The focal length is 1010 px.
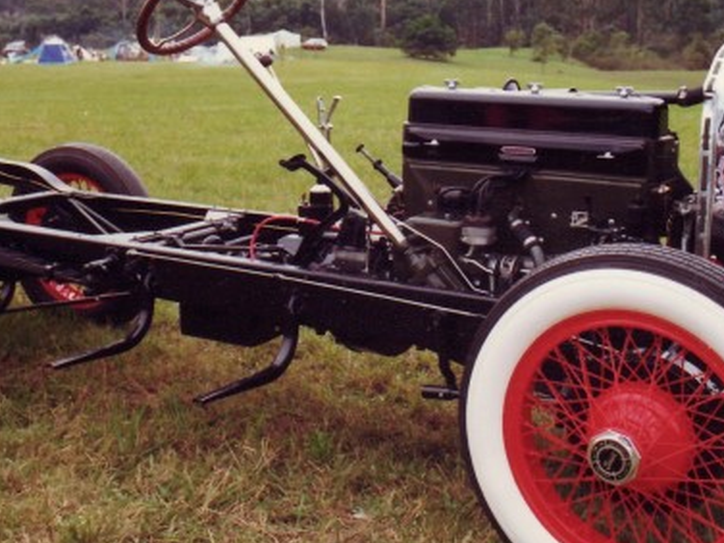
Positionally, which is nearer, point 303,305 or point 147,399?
point 303,305

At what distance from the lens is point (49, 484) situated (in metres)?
2.89

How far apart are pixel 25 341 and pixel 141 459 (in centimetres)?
122

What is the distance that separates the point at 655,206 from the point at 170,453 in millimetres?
1592

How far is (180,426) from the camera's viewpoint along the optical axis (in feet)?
10.8

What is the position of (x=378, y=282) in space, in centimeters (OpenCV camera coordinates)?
(4, 3, 272)

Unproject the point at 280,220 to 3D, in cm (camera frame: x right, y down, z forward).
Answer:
(-28, -18, 348)

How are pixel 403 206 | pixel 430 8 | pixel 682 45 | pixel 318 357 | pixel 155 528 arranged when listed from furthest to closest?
1. pixel 430 8
2. pixel 682 45
3. pixel 318 357
4. pixel 403 206
5. pixel 155 528

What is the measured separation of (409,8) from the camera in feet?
76.4

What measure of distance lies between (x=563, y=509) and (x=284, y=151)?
8.03 metres

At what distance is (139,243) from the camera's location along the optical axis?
3.14m

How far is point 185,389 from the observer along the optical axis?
12.0 ft

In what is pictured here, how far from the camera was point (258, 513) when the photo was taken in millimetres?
2763

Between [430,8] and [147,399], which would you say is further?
[430,8]

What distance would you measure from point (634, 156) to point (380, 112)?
12226 millimetres

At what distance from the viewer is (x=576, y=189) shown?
2.84 metres

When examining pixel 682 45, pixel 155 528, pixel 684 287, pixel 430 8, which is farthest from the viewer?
pixel 430 8

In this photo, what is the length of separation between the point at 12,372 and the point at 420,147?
1804mm

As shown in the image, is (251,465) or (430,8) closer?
(251,465)

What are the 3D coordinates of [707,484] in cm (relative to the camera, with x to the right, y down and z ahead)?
(74, 46, 225)

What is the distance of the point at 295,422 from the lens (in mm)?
3384

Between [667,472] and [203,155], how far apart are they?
7833 mm

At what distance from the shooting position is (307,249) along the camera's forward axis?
3198 millimetres
